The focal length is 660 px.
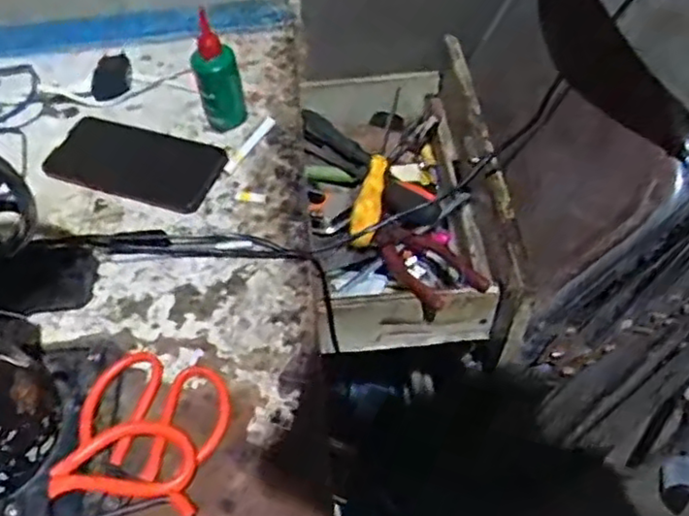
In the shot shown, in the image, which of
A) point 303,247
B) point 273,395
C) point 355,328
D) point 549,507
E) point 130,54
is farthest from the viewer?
point 549,507

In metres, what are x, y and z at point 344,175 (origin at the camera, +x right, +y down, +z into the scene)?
(0.001, -0.092, 0.738)

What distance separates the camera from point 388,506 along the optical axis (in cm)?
108.5

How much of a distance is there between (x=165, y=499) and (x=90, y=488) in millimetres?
52

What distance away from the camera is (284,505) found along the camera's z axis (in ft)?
1.415

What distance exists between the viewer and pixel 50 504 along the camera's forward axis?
1.439 ft

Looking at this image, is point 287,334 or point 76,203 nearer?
point 287,334

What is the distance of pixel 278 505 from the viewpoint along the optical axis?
1.416 ft

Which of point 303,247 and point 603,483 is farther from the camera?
point 603,483

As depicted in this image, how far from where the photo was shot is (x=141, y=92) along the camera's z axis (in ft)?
2.244

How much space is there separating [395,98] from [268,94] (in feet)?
0.586

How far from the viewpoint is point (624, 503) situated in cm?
109.4

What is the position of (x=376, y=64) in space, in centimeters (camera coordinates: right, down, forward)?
(5.8, -35.5, 121.8)

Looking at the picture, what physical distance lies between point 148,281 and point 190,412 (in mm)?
124

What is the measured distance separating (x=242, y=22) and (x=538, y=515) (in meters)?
0.884

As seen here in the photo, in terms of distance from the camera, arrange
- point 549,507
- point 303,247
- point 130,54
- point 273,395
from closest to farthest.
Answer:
point 273,395 < point 303,247 < point 130,54 < point 549,507

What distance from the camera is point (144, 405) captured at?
0.482 m

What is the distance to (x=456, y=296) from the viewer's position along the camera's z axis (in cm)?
61.0

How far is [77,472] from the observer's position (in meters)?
0.444

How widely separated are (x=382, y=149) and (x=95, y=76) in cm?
33.0

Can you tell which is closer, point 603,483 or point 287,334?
point 287,334

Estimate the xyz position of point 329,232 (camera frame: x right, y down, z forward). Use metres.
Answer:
(-0.016, -0.027, 0.703)

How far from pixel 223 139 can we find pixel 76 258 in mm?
176
